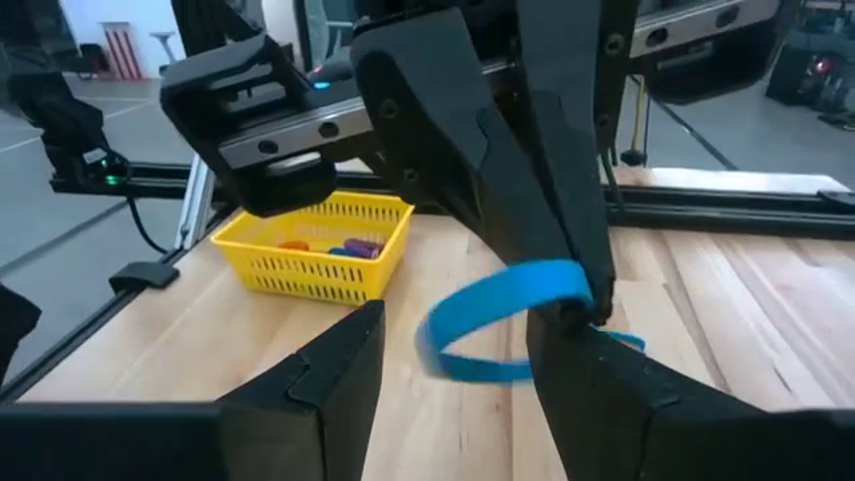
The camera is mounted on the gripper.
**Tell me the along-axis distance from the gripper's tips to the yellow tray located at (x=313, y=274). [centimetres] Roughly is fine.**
23 centimetres

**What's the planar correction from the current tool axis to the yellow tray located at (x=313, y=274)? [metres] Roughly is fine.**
left 0.10 metres, down 0.09 metres

